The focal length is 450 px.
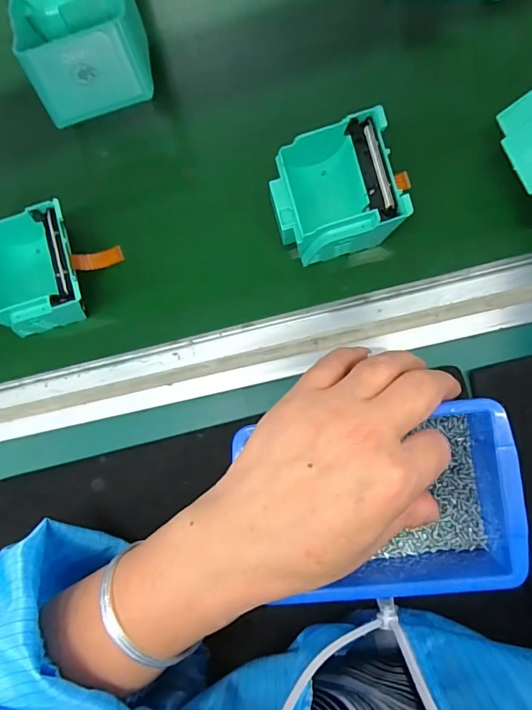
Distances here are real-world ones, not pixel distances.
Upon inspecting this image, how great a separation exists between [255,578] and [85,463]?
17.0 cm

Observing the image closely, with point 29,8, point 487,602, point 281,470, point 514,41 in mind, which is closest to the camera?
point 281,470

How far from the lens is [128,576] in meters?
0.219

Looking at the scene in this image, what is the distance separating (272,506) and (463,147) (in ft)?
0.906

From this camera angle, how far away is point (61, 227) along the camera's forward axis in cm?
31.8

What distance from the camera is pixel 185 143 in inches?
14.48

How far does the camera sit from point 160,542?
0.219m

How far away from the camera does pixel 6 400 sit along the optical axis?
33.8 cm

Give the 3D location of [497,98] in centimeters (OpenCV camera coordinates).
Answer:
(15.8, -17.4, 30.9)

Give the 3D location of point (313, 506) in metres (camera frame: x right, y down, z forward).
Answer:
(0.021, 0.069, 0.197)

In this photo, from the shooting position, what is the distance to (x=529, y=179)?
0.256m

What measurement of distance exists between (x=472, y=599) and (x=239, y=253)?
1.016 feet

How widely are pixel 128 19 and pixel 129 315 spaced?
20.0 cm

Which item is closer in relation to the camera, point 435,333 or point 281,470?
point 281,470

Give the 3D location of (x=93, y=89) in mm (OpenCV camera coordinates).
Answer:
(-119, -182, 324)

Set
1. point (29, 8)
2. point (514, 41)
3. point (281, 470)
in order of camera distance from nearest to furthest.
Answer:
point (281, 470), point (514, 41), point (29, 8)

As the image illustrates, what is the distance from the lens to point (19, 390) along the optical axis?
1.106ft

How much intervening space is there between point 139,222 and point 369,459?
0.269 metres

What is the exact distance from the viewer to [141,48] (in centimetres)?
32.3

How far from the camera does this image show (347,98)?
35.7 cm

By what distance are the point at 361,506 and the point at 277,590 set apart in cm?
5.4

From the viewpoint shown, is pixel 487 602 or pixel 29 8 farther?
pixel 29 8

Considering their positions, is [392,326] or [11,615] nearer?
[11,615]
